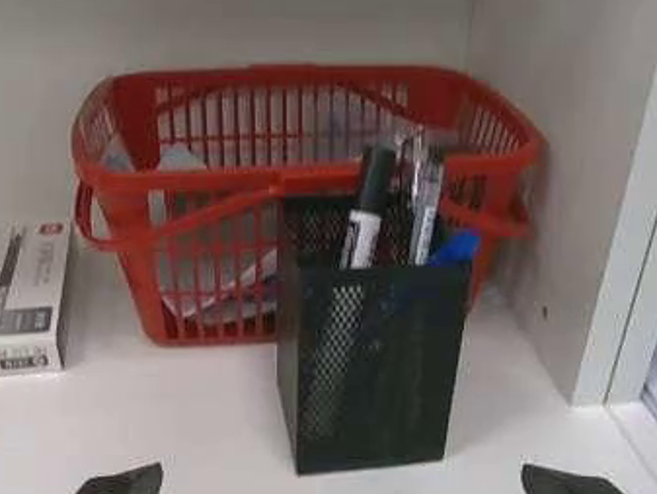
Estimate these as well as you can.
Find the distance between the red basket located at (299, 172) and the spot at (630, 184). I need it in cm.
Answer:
That's roughly 14.9 cm.
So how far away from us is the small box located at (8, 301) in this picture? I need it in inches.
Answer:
It's about 16.5 in away.
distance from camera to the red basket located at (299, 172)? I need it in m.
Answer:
0.364 m or so.
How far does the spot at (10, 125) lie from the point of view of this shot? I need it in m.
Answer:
Approximately 0.532 m.
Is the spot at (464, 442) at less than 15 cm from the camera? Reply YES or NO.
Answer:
NO
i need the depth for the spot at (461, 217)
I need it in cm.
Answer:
It's roughly 38.7 cm from the lens.
